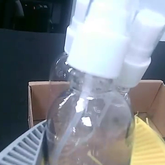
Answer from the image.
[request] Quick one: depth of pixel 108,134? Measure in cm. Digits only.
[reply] 9.3
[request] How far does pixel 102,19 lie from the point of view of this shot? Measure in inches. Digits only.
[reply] 3.0
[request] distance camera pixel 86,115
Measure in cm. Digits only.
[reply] 9.1
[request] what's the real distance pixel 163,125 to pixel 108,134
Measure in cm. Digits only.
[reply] 17.7
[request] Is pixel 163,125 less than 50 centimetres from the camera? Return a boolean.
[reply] True
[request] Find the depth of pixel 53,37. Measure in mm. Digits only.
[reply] 438
